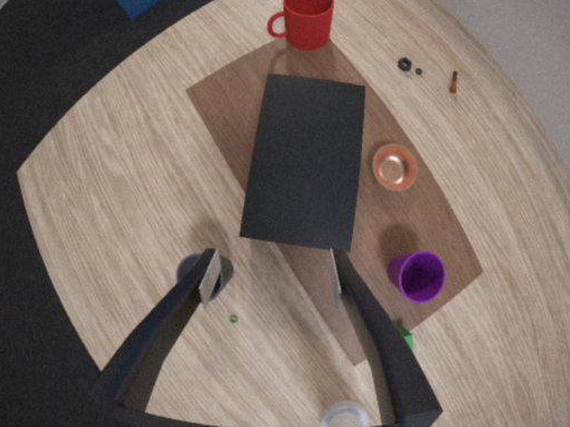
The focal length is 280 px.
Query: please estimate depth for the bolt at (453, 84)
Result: approx. 457 mm
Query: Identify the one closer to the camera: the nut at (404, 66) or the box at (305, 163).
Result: the box
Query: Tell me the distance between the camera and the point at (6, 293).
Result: approx. 1240 mm
